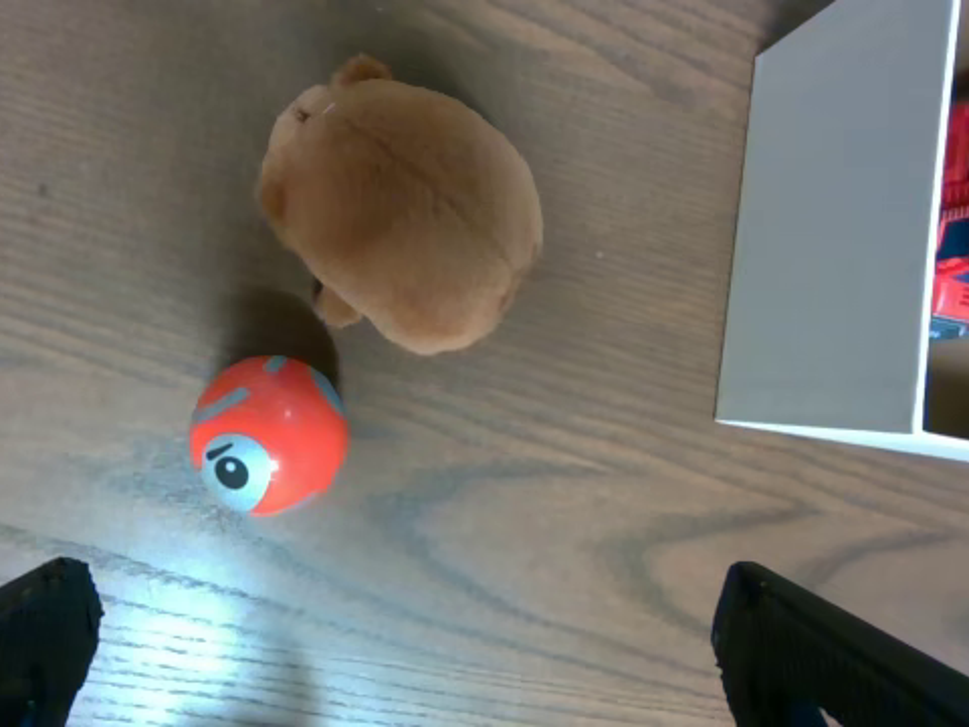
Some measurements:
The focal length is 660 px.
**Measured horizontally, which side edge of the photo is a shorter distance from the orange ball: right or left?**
Left.

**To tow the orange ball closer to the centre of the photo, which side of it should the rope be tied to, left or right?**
Right.

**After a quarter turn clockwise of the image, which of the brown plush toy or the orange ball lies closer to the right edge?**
The brown plush toy.

